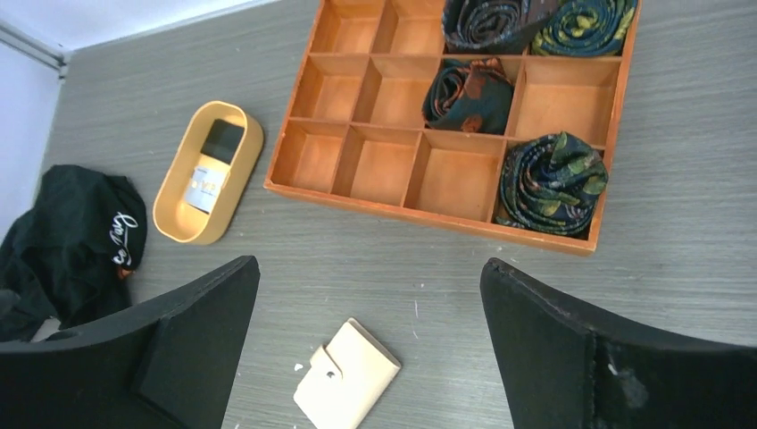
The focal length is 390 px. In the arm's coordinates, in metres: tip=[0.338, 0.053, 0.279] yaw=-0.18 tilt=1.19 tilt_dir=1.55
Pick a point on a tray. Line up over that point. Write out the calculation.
Tray: pixel (361, 161)
Spot straight below the gripper: (465, 308)
Gap right in the image ~ -0.107 m
Gap up in the image ~ 0.171 m
Image right, in the arm's axes = (cos(yaw), sin(yaw)) = (cos(-0.18), sin(-0.18)) = (0.984, -0.179)
Image up, in the arm's axes = (-sin(yaw), cos(yaw)) = (0.179, 0.984)
Move = gap right * image right + gap up * image up = -0.107 * (0.984, -0.179) + 0.171 * (0.179, 0.984) = (-0.075, 0.187) m
New position = tip + move = (0.338, 0.053) + (-0.075, 0.187) = (0.263, 0.240) m
Distance to move = sqrt((-0.075)**2 + 0.187**2) = 0.201 m
Lined up before moving (within 0.02 m)? 0.201 >= 0.02, so no
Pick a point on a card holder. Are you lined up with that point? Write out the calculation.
Card holder: pixel (353, 371)
Spot straight below the gripper: (465, 308)
Gap right in the image ~ -0.113 m
Gap up in the image ~ -0.061 m
Image right, in the arm's axes = (cos(yaw), sin(yaw)) = (cos(-0.18), sin(-0.18)) = (0.984, -0.179)
Image up, in the arm's axes = (-sin(yaw), cos(yaw)) = (0.179, 0.984)
Move = gap right * image right + gap up * image up = -0.113 * (0.984, -0.179) + (-0.061) * (0.179, 0.984) = (-0.122, -0.040) m
New position = tip + move = (0.338, 0.053) + (-0.122, -0.040) = (0.216, 0.013) m
Distance to move = sqrt((-0.122)**2 + (-0.040)**2) = 0.128 m
Lined up (within 0.02 m)? 0.128 >= 0.02, so no
